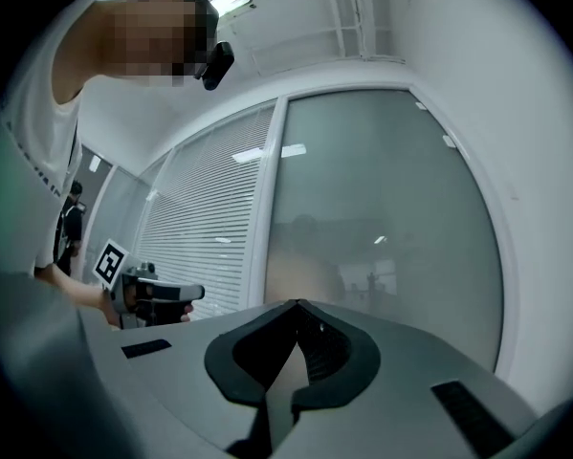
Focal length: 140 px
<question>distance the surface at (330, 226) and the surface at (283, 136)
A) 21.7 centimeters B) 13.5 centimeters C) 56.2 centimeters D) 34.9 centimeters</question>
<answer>C) 56.2 centimeters</answer>
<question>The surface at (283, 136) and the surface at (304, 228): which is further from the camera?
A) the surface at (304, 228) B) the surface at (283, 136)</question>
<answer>B) the surface at (283, 136)</answer>
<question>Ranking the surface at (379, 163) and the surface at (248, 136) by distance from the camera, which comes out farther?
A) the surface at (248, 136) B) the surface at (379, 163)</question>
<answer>A) the surface at (248, 136)</answer>
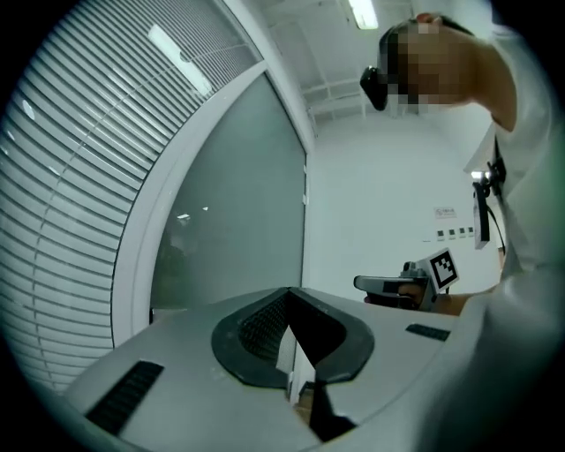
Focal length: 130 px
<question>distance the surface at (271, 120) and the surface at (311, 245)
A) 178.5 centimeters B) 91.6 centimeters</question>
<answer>B) 91.6 centimeters</answer>
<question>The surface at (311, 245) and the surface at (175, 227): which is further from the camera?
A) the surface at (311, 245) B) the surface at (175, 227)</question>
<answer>A) the surface at (311, 245)</answer>
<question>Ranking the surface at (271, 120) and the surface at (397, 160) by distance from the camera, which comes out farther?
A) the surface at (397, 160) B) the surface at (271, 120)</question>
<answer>A) the surface at (397, 160)</answer>
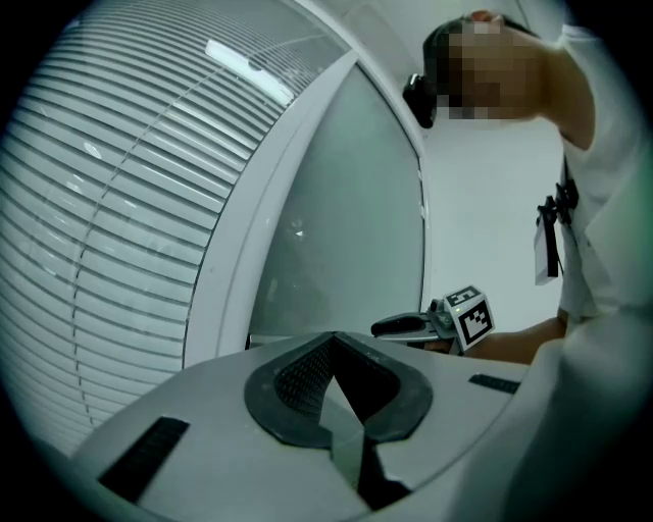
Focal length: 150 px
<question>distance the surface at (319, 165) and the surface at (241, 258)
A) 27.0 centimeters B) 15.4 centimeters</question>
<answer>A) 27.0 centimeters</answer>
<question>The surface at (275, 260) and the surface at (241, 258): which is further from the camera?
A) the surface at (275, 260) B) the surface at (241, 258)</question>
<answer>A) the surface at (275, 260)</answer>
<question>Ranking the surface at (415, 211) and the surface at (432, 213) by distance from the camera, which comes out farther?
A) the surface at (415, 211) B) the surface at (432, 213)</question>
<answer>B) the surface at (432, 213)</answer>
